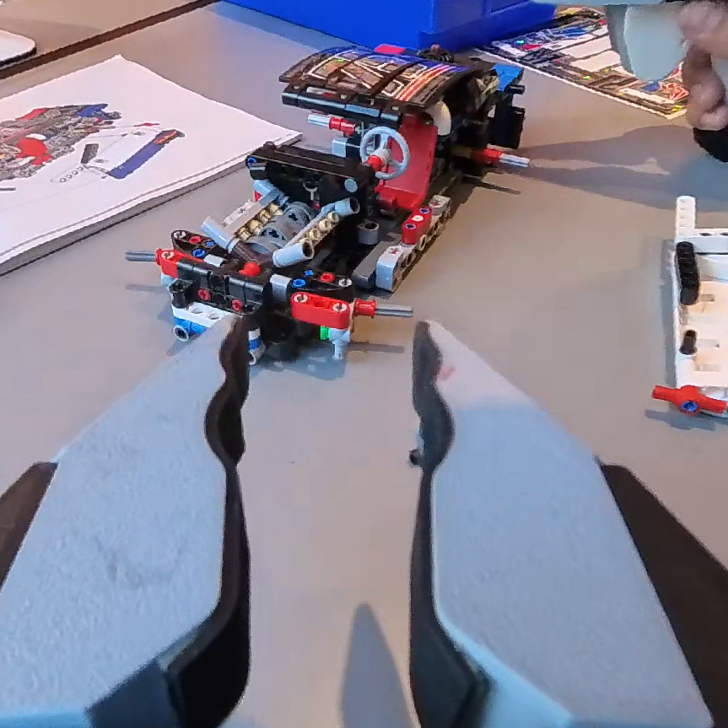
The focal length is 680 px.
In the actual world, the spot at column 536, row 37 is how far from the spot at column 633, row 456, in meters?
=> It's about 0.465 m.
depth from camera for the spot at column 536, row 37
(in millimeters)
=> 588 mm from the camera.
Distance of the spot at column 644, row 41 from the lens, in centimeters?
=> Close to 36.0 cm.
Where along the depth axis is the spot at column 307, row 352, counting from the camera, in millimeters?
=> 277 mm.
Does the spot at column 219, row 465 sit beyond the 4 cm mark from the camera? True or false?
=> True
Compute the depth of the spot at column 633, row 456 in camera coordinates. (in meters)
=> The spot at column 633, row 456 sits about 0.240 m away.
